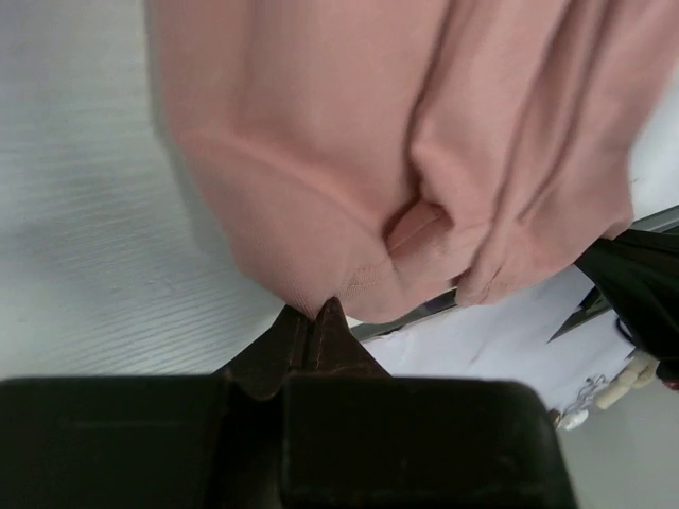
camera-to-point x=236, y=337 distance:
16.9 cm
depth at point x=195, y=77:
9.7 cm
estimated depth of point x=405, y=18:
11.3 cm
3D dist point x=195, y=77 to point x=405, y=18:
5.9 cm
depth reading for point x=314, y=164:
12.9 cm
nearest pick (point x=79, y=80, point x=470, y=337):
point x=79, y=80
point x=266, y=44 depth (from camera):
10.0 cm
